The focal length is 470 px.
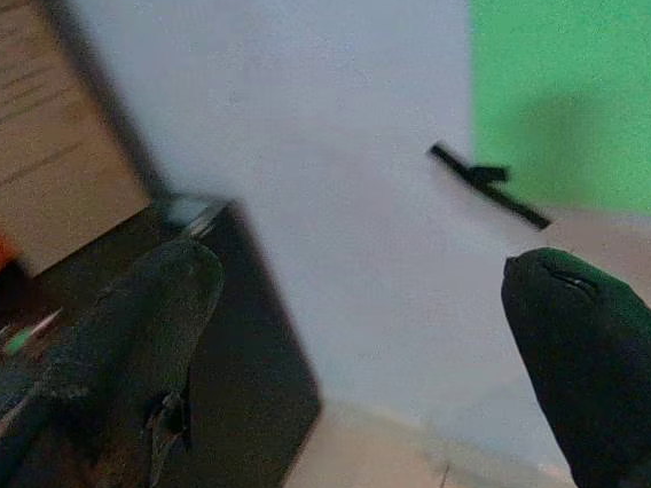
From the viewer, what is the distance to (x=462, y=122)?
15.39 inches

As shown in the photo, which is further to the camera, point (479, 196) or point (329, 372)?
point (329, 372)

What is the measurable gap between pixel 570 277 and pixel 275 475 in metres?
0.87

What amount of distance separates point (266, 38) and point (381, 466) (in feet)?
2.43

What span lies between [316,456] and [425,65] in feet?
2.46

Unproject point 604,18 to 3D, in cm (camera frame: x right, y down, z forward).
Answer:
(17.7, -14.3, 29.3)

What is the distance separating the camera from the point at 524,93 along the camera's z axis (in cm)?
34.9

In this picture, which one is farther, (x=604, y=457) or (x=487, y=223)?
(x=487, y=223)

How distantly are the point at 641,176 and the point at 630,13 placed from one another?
123 millimetres

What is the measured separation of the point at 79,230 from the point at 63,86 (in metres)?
0.18

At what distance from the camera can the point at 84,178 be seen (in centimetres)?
57.9

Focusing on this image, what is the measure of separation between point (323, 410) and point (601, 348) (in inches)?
36.49

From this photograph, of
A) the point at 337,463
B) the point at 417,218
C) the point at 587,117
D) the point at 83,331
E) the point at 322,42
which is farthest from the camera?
the point at 337,463

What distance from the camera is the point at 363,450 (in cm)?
87.1

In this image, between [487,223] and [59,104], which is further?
[59,104]

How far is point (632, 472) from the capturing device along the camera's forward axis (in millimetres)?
65

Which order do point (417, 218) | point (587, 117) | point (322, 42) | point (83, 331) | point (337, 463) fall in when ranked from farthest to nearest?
point (337, 463) > point (417, 218) > point (322, 42) > point (587, 117) > point (83, 331)

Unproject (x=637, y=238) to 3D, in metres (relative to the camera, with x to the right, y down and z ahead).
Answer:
(0.259, -0.004, 0.386)

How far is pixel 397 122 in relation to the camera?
0.42m

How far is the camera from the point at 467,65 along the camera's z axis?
1.172 feet

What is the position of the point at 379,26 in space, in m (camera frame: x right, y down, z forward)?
(0.044, -0.176, 0.374)

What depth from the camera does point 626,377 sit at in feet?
0.21

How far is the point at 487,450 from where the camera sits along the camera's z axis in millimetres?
806
